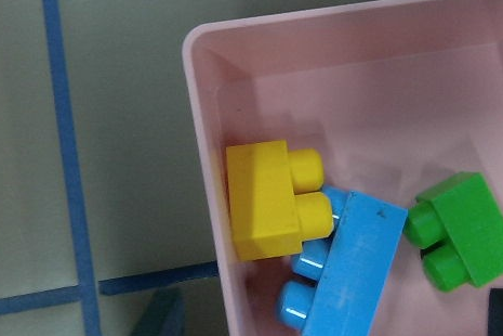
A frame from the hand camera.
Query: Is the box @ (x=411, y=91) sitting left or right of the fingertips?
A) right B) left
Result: A)
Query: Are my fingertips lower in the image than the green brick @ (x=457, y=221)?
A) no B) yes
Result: B)
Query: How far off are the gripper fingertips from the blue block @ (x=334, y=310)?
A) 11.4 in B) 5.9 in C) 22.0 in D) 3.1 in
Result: B)
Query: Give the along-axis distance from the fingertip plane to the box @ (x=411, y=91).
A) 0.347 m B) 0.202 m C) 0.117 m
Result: B)
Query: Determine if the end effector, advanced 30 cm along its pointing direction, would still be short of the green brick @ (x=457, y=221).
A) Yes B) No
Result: B)
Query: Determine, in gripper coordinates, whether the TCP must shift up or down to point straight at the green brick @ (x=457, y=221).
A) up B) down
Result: B)
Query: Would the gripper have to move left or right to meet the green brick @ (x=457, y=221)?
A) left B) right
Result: B)
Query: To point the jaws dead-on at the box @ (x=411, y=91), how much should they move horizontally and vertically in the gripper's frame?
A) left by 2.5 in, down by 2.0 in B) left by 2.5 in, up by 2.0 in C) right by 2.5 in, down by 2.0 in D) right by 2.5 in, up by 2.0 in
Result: D)
